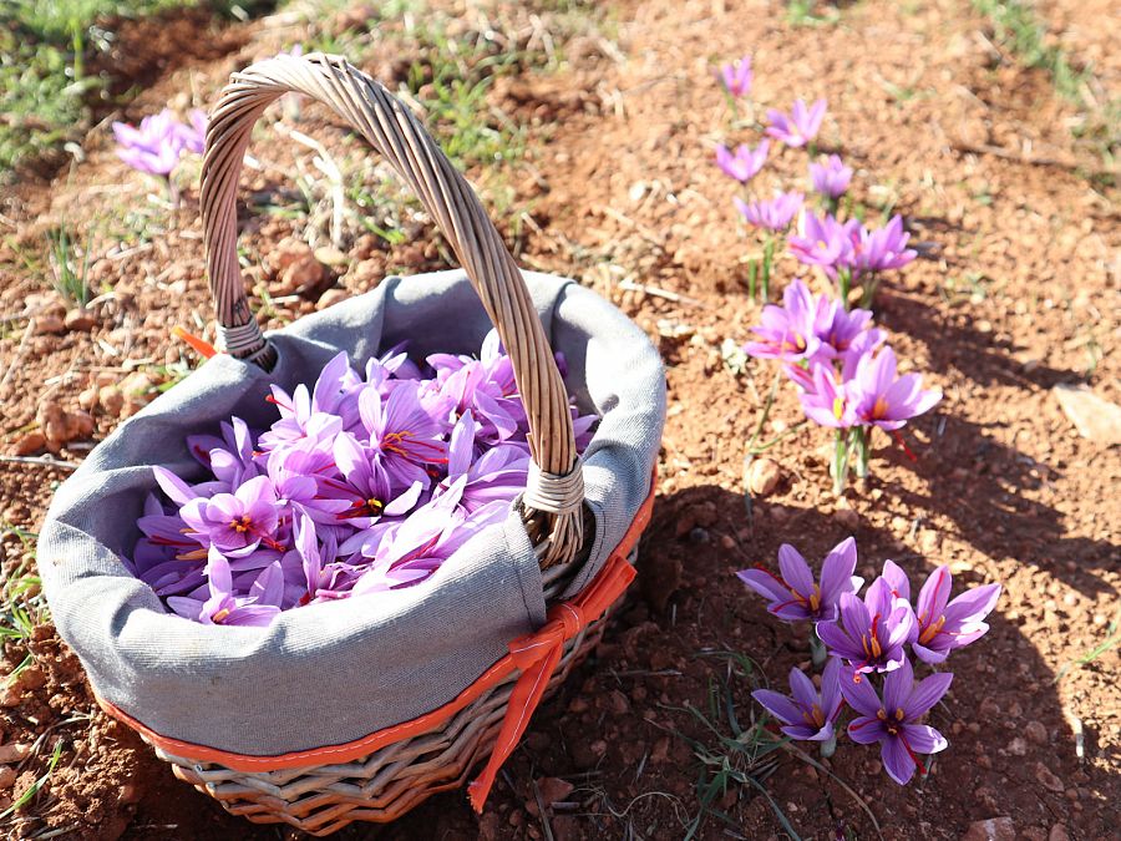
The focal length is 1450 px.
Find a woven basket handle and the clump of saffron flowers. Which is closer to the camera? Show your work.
Woven basket handle: at (455, 226), depth ≈ 57.7 cm
Clump of saffron flowers: at (340, 489), depth ≈ 71.2 cm
Comparison: 57.7 < 71.2
Answer: woven basket handle
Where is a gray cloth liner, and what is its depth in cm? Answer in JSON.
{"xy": [343, 636], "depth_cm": 58.7}
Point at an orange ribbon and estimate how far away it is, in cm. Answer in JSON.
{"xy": [547, 660], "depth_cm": 64.4}
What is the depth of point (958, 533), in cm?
82.9
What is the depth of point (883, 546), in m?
0.819
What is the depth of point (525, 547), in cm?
61.1
